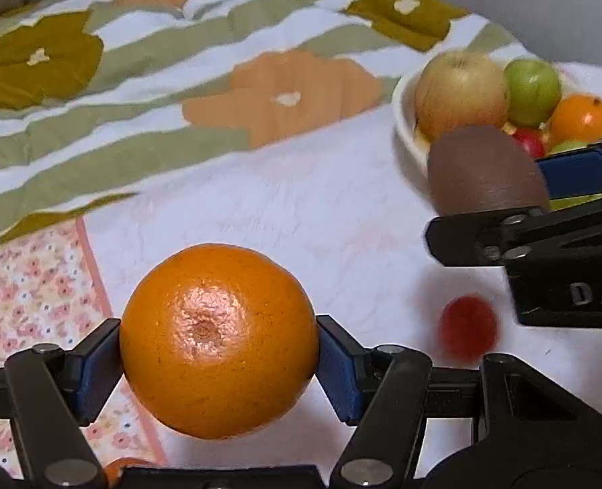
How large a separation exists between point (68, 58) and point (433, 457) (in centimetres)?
82.3

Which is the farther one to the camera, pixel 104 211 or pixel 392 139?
pixel 392 139

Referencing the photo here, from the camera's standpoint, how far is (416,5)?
86.0 cm

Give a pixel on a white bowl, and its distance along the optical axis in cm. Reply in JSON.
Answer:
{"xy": [406, 111], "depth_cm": 35.1}

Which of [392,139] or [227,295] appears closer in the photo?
[227,295]

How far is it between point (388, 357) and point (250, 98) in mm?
648

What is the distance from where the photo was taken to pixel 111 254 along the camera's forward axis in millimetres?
296

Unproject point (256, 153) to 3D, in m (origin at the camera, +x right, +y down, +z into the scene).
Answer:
(-0.032, -0.068, 0.368)

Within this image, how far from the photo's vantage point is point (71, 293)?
0.903 feet

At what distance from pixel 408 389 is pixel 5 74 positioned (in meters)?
0.923

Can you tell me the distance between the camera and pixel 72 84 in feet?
2.416

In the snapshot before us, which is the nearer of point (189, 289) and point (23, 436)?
point (23, 436)

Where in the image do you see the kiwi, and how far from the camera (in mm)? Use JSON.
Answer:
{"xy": [483, 172], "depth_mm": 178}

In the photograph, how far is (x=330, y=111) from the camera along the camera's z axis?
68.6cm

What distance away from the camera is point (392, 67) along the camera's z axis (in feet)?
2.466

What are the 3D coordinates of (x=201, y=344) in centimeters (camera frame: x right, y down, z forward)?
(-2.5, 2.5, 12.3)

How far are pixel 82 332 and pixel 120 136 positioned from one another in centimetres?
44.8

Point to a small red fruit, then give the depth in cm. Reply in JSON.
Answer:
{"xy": [467, 328], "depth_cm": 24.2}

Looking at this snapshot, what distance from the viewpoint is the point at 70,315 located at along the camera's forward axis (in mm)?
265

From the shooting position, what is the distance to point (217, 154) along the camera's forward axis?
62.3cm
